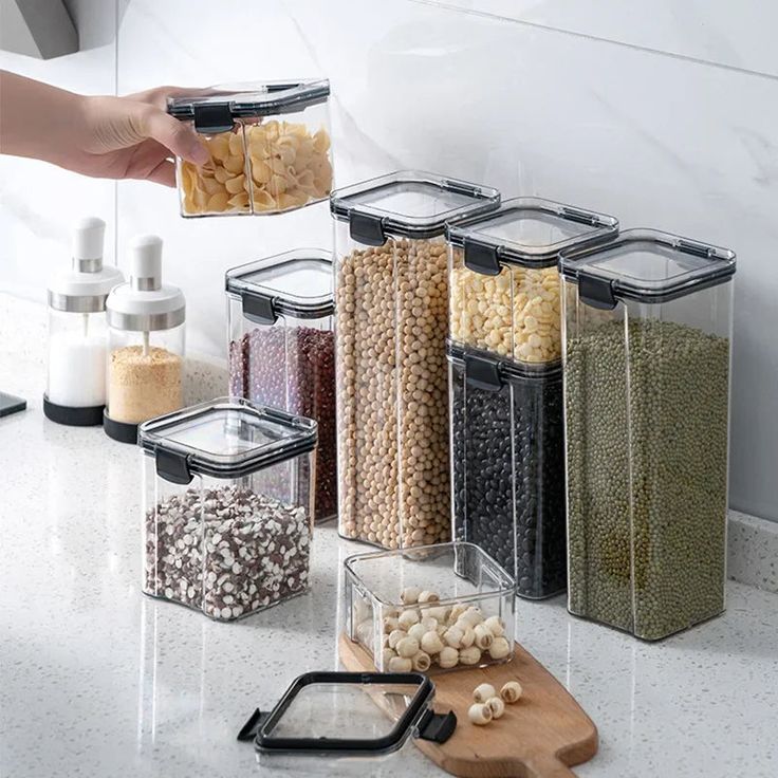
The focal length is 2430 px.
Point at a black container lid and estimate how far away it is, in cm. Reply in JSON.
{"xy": [350, 715], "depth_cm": 157.9}
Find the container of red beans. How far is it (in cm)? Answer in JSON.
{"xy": [289, 348], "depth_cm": 187.3}
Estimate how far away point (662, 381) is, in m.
1.643
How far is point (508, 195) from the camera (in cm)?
185.8
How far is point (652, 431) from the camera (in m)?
1.651
